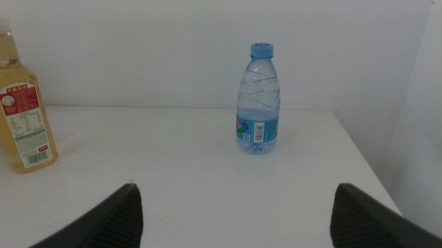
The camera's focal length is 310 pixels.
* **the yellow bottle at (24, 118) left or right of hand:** left
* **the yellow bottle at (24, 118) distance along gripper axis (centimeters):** 28.4
